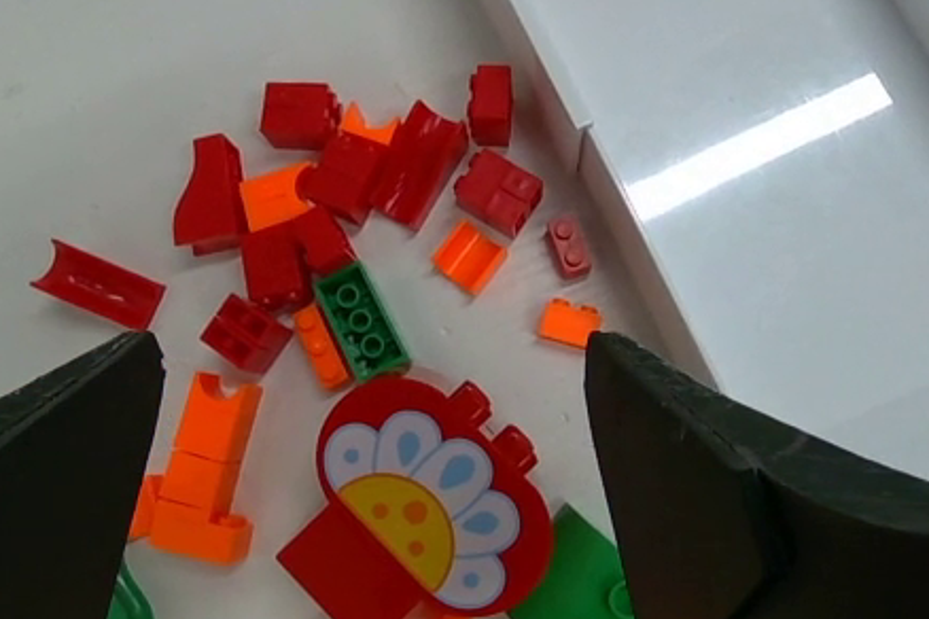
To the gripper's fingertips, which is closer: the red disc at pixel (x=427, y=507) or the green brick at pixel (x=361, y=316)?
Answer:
The red disc
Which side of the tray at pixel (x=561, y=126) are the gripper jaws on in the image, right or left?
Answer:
Left
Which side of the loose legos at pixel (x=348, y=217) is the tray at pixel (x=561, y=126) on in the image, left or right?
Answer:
Right
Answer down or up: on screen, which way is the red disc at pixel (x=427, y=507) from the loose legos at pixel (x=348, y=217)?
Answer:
Down
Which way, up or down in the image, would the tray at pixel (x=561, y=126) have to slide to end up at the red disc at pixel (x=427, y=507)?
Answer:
Down
